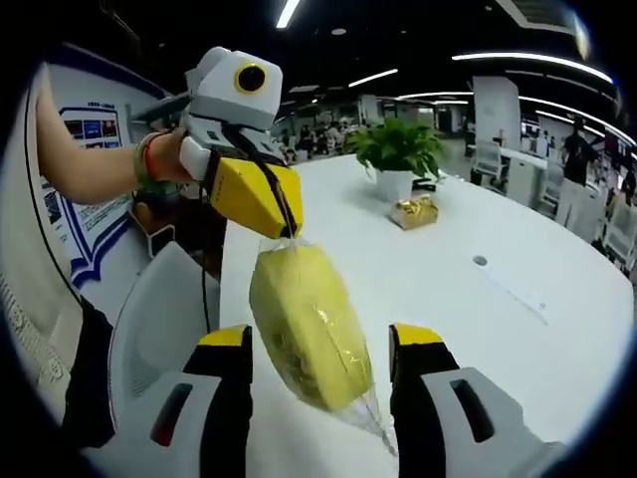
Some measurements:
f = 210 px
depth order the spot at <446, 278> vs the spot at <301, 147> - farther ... the spot at <301, 147>
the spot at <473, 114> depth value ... 11.9 ft
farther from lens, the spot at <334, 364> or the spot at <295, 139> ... the spot at <295, 139>
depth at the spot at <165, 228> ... 5.0 ft
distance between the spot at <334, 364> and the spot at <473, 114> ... 20.2 ft
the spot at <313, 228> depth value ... 2.2 ft
